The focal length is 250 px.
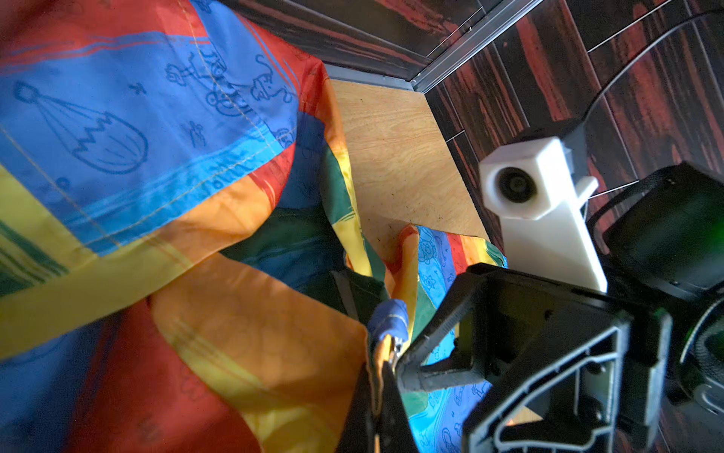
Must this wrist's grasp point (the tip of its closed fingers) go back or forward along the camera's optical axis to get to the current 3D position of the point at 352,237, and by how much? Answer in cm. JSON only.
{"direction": "forward", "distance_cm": 9.7}

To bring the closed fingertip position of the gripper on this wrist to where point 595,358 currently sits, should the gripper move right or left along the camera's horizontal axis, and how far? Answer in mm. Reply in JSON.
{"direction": "right", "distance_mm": 97}

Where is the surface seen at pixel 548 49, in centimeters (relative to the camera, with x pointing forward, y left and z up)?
(45.6, -33.1, 30.0)

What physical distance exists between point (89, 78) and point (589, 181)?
8.93 inches

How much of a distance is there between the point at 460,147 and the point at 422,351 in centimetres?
54.1

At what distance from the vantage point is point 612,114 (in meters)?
0.445

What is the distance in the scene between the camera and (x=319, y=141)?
0.691 feet

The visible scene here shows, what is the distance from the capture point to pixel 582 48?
43.6cm

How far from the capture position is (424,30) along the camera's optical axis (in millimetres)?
398

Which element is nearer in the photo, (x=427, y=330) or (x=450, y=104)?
(x=427, y=330)

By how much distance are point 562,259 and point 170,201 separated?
0.196 meters

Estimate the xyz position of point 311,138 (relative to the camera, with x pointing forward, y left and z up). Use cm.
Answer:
(21.0, 4.4, 6.8)

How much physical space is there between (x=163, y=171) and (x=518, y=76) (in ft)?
1.948

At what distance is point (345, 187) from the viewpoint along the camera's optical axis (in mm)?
196

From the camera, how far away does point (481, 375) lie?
0.494 feet

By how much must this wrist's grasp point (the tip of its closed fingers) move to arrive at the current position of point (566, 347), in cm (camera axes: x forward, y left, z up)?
(1.0, -8.4, 0.3)

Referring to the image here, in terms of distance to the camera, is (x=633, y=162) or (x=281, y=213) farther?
(x=633, y=162)

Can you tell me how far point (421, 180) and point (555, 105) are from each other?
316mm

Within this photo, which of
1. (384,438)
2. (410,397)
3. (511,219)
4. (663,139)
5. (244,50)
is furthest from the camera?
(663,139)

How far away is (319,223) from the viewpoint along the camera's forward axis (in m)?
0.208

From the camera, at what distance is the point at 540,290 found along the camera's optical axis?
5.18 inches

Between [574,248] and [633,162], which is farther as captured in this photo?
[633,162]

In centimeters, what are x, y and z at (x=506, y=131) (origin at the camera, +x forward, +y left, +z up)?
(52.7, -29.5, 18.5)

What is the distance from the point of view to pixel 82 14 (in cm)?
11.1

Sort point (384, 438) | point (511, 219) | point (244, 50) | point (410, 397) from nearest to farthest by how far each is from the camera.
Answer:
point (384, 438) < point (511, 219) < point (244, 50) < point (410, 397)

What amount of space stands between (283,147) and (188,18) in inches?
3.20

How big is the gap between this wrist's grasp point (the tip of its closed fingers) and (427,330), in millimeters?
52
